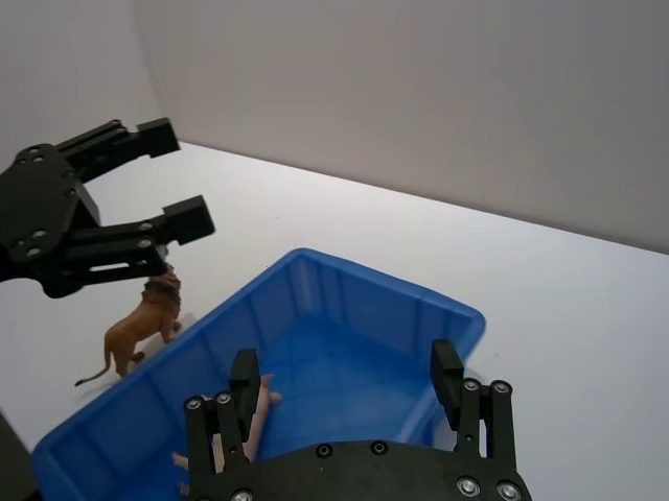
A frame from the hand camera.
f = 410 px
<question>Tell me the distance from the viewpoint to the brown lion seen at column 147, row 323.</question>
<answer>The brown lion seen at column 147, row 323 sits about 35.3 cm away.</answer>
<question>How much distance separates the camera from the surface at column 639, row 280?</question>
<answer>It's 39.4 cm away.</answer>
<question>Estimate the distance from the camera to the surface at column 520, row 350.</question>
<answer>34.5 cm or so.</answer>
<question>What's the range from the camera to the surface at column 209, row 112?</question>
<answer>The surface at column 209, row 112 sits about 78.6 cm away.</answer>
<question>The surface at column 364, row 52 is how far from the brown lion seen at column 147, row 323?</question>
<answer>Around 41.0 cm.</answer>
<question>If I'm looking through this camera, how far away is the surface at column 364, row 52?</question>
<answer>About 52.2 cm from the camera.</answer>
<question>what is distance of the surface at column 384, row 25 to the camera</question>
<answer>Depth: 48.8 cm.</answer>
